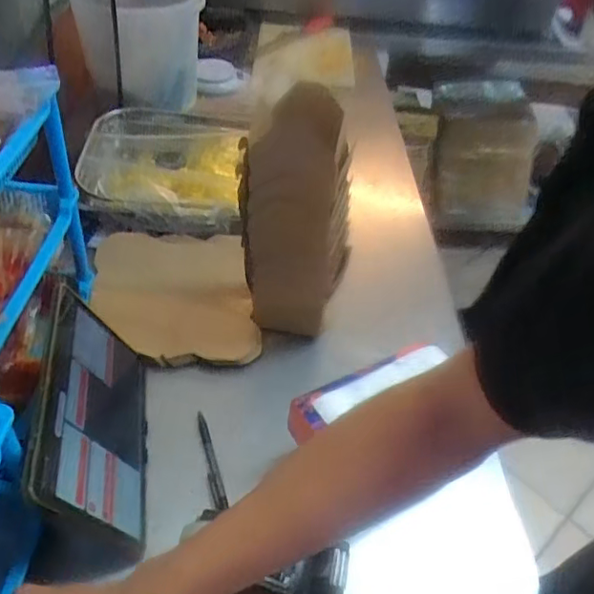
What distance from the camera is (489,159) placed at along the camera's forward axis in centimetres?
212.8

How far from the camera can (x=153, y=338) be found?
2.523 ft

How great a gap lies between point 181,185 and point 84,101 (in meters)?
0.38

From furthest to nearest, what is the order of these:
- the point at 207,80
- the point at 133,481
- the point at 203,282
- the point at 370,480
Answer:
the point at 207,80, the point at 203,282, the point at 133,481, the point at 370,480

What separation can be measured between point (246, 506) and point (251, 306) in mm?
455

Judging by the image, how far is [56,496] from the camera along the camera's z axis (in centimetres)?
49.7

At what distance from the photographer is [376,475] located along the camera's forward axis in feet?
1.28

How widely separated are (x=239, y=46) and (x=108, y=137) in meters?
0.66

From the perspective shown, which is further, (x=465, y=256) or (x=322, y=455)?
(x=465, y=256)

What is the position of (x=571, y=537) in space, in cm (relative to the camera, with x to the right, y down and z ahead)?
(70.2, 61.4, 146.3)

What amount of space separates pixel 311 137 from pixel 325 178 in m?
0.08

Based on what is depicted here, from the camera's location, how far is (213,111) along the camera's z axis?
50.03 inches

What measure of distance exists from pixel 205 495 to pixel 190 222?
0.44m

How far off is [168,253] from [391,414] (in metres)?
0.57

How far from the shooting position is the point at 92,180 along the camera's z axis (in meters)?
0.94

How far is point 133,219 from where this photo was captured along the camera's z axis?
919 millimetres

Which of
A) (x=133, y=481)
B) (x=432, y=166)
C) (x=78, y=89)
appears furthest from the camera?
(x=432, y=166)

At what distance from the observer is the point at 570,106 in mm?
2391

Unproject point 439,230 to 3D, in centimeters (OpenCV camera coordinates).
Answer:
(56.0, -26.0, 224.6)

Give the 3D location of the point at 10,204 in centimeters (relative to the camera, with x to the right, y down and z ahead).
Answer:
(-34.0, -10.9, 67.9)

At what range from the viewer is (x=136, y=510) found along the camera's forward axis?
0.58m

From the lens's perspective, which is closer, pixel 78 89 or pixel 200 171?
pixel 200 171

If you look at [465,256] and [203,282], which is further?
[465,256]
